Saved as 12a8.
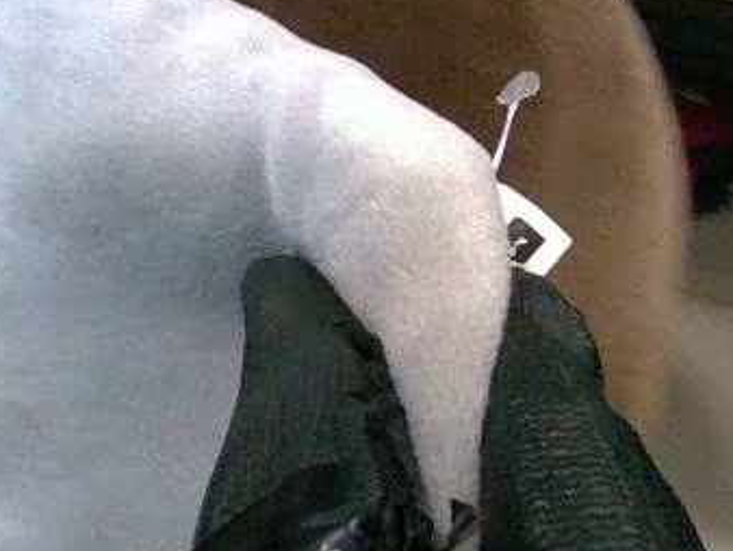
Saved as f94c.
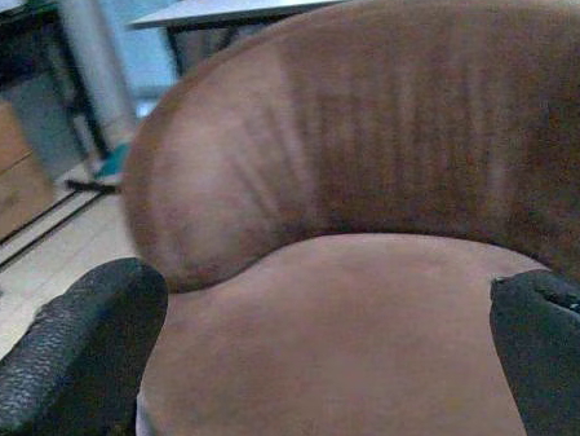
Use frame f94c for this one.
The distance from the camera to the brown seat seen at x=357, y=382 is 62.7 cm.
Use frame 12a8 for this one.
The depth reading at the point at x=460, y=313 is 6.9 cm.
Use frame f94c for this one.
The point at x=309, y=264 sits 87.3 cm from the camera.
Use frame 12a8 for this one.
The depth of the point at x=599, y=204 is 48.1 cm.
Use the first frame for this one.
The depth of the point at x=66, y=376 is 11.3 cm.
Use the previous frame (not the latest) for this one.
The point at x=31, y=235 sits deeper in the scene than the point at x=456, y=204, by 4.2 cm.
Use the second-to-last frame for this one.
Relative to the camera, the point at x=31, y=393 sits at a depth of 11.3 cm.
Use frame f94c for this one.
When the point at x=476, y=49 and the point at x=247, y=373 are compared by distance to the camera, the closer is the point at x=247, y=373.
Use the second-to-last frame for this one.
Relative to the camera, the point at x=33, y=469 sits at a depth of 10.9 cm.
